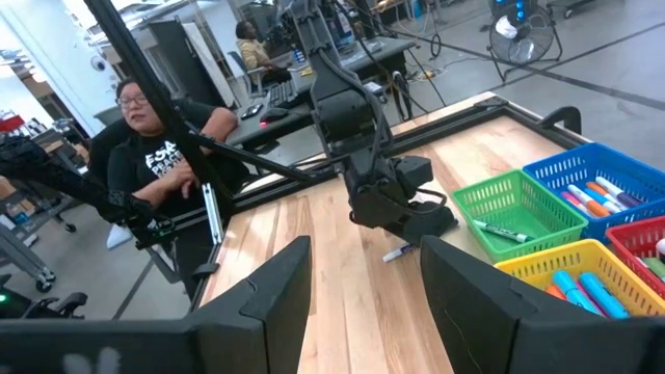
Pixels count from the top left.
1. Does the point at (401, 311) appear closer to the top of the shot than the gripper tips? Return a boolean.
False.
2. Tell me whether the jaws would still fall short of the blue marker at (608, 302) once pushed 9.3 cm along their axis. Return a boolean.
True
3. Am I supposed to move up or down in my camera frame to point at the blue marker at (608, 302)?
Down.
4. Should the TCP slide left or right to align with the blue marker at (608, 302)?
Right.
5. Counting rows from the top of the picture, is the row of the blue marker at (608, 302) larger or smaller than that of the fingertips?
Larger.
